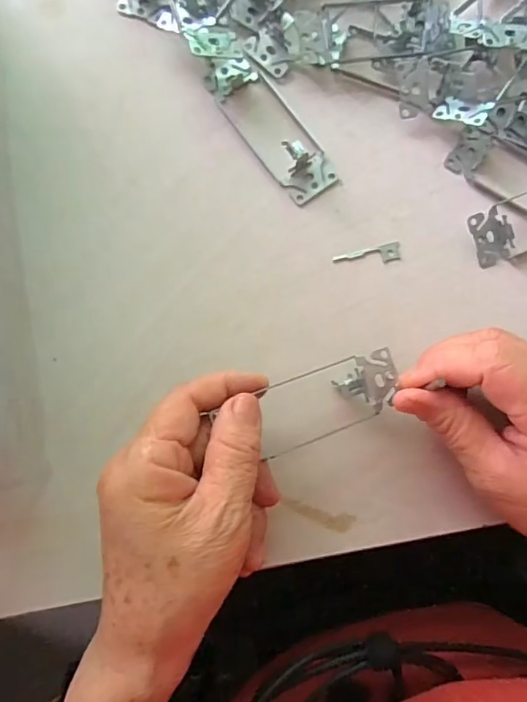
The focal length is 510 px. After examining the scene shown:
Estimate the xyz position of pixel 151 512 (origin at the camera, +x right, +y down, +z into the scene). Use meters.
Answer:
(-0.048, 0.069, 0.222)

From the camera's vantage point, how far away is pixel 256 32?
13.23 inches

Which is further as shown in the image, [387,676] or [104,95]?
[104,95]

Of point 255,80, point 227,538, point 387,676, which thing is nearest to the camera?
point 227,538

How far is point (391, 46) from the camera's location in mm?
330

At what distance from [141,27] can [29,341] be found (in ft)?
0.71

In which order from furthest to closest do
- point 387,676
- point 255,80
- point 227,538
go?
point 255,80 > point 387,676 > point 227,538

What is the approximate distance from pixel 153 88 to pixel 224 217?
0.338 ft

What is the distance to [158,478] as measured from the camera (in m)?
0.23

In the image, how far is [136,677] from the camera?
0.745ft

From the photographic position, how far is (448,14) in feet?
1.08

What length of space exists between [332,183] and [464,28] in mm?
127

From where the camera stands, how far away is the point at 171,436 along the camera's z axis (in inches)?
9.40

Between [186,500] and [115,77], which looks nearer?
[186,500]

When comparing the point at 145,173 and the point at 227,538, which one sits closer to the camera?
the point at 227,538

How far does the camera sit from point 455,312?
1.034 ft

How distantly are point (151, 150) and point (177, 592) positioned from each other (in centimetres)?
26.1

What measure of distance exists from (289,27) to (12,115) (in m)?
0.18

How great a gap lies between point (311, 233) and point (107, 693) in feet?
0.86

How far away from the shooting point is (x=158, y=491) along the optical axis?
0.23 metres

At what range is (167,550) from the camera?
22.2 cm

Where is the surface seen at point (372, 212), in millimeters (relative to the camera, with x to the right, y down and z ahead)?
(70, -89, 325)

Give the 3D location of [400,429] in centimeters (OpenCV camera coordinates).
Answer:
(8.2, 4.7, 30.3)
